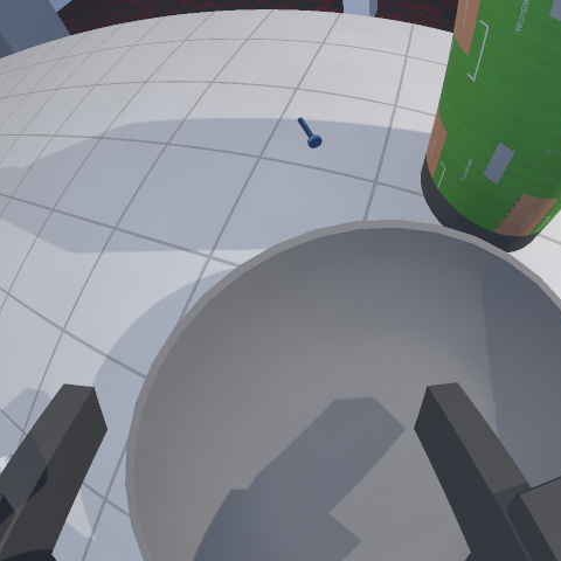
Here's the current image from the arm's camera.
What lateral and vertical jog brings the TCP onto the line toward the bottle?
right: 6.9 centimeters; up: 8.6 centimeters

In the wrist camera image, what side-to-side and up-down translation aligns the tool tip with the bolt?
right: 2.5 centimeters; up: 7.6 centimeters

For a straight-on approach to the spot at 193,235, what lateral and vertical repositioning does the gripper need first?
left: 3.0 centimeters; up: 3.3 centimeters

Does the bowl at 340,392 lie left or right of the jaws?
right

if the hand moves 20 centimeters straight ahead, does it still fall short of the bolt
Answer yes or no.
no

